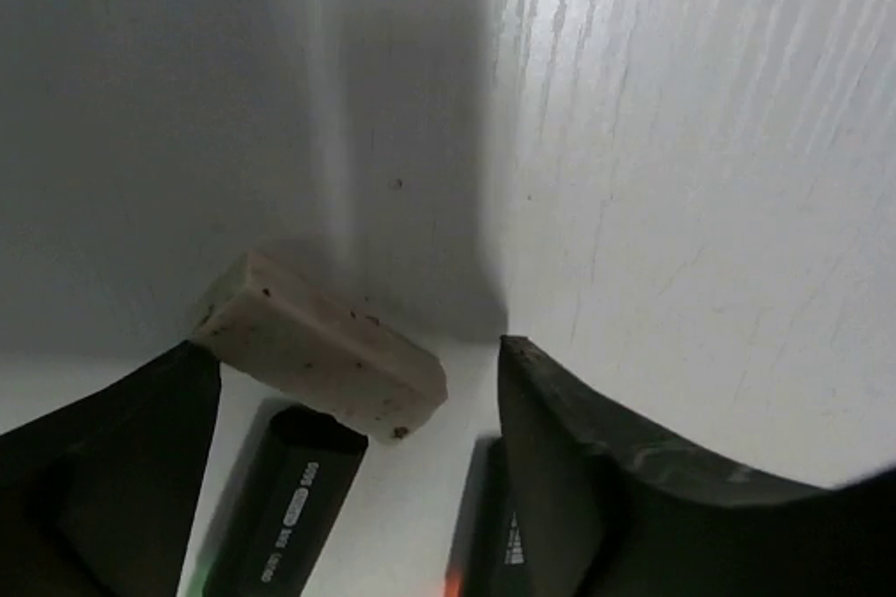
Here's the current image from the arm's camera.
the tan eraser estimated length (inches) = 2.1
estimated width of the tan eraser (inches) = 0.9
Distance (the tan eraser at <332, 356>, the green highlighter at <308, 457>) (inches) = 1.3
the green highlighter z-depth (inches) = 6.2
